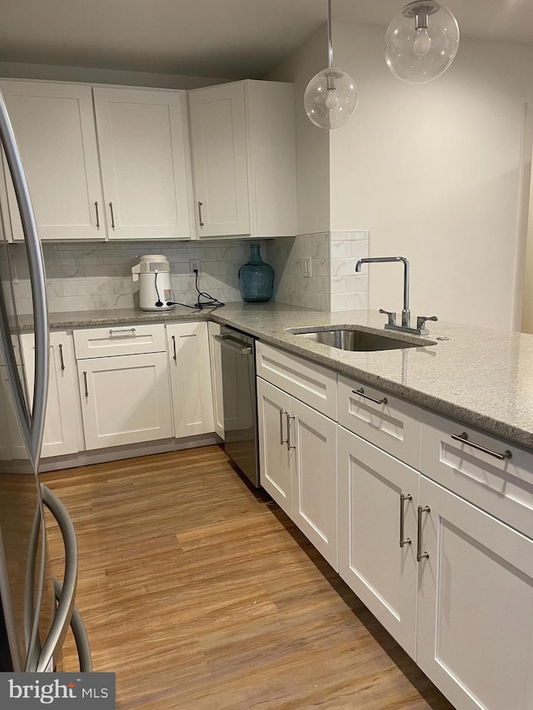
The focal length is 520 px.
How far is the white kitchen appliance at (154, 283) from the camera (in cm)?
335.7
